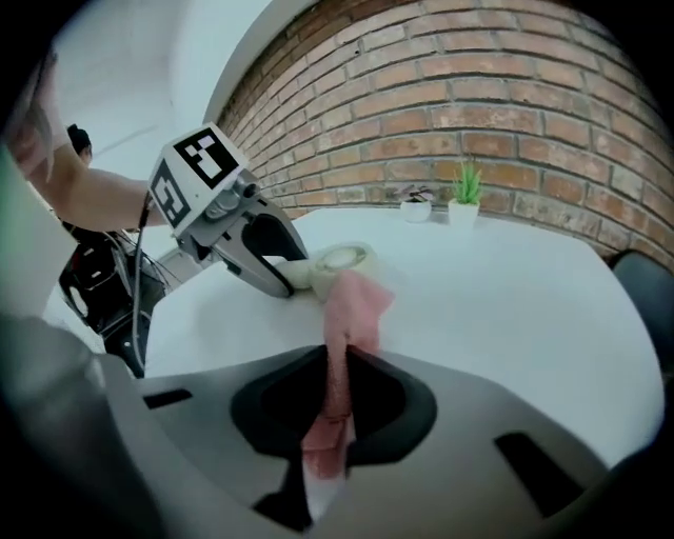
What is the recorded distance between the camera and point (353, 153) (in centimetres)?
39.2

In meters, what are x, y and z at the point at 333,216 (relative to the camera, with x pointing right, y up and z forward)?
(-0.012, 0.145, 0.458)

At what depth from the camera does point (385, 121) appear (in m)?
0.292

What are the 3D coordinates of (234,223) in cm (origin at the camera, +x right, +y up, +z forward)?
(-10.9, 4.4, 14.9)

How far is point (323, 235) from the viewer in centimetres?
34.6

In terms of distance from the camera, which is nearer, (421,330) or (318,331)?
(421,330)

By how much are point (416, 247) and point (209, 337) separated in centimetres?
31.1

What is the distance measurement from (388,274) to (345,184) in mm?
383

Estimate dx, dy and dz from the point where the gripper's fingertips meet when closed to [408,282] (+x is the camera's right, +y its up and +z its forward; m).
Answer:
(0.088, 0.033, 0.065)

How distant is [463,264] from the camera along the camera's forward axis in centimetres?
17.1

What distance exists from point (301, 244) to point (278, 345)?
132 millimetres

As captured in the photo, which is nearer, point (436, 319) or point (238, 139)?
point (436, 319)

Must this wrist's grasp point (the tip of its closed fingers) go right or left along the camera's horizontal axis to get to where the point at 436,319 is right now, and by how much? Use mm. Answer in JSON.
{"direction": "right", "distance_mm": 95}

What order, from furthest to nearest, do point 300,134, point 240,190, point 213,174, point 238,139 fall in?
point 238,139
point 300,134
point 240,190
point 213,174

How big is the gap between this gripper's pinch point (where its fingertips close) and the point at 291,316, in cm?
7.4

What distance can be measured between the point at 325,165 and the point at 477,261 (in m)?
0.492

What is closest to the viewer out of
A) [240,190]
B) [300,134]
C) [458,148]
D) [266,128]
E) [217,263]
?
[240,190]

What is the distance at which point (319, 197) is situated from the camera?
565 millimetres

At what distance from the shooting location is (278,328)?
15.5 cm

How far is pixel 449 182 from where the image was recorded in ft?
0.948

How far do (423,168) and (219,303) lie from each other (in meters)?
0.486

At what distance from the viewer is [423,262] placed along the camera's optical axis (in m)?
0.194

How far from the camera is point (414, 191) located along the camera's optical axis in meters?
0.262

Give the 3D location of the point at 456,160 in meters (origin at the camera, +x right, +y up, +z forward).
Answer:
(0.253, 0.223, 0.253)

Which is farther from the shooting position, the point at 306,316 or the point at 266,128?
the point at 266,128

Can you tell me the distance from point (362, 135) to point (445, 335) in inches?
18.27

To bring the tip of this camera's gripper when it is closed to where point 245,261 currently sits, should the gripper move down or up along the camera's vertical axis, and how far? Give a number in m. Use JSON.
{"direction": "up", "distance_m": 0.057}
